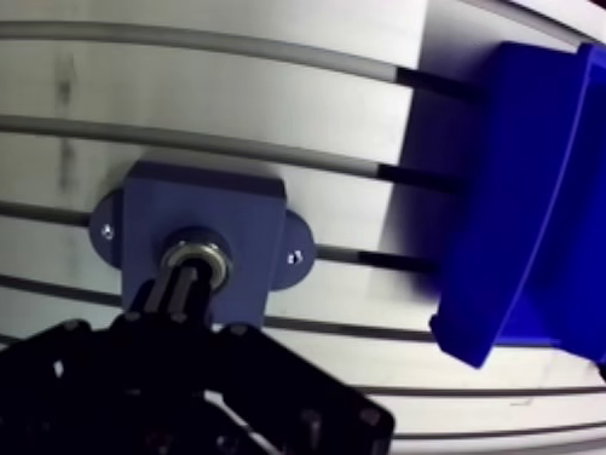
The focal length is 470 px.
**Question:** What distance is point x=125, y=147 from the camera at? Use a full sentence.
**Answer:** The photo places point x=125, y=147 at a depth of 21 centimetres.

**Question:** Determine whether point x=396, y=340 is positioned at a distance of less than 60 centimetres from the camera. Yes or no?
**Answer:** Yes

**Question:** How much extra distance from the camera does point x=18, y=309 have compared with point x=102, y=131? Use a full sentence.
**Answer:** The front-to-back separation from point x=102, y=131 back to point x=18, y=309 is 3 centimetres.

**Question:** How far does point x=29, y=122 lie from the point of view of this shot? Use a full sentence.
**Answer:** Seen from the camera, point x=29, y=122 lies at a depth of 21 centimetres.

